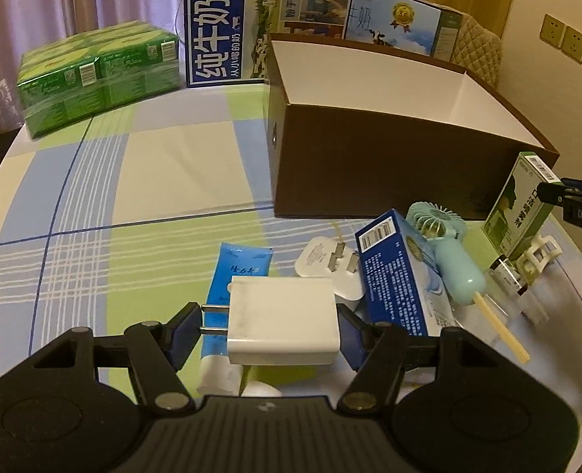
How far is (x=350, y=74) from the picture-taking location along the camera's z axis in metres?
0.437

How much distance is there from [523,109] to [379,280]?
3.195 ft

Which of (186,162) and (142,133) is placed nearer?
(186,162)

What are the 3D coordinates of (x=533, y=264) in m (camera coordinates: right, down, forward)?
(0.268, 0.032, 0.279)

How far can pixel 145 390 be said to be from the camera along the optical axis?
61mm

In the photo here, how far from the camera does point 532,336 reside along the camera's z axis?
248 mm

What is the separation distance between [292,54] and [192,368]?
41.2 cm

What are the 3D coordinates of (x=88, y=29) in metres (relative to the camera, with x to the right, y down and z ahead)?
(-0.805, -0.844, 0.906)

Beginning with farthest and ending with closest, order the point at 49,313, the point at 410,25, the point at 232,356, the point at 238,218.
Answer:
the point at 410,25 > the point at 238,218 > the point at 49,313 > the point at 232,356

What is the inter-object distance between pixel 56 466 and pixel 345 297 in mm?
214

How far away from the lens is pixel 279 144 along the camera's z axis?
26.1 cm

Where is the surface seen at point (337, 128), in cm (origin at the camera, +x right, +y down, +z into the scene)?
(3.7, -8.5, 24.2)

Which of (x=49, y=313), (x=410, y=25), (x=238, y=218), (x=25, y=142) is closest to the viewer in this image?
(x=49, y=313)

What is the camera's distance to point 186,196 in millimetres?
317

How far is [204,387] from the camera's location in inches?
6.86

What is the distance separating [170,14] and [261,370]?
1435mm

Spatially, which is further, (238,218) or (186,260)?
(238,218)

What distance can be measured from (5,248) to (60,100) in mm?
239

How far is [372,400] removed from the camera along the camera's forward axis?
62 mm

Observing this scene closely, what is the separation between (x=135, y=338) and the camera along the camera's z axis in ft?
0.276

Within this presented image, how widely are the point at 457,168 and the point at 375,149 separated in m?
0.098

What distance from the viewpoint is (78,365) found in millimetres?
64
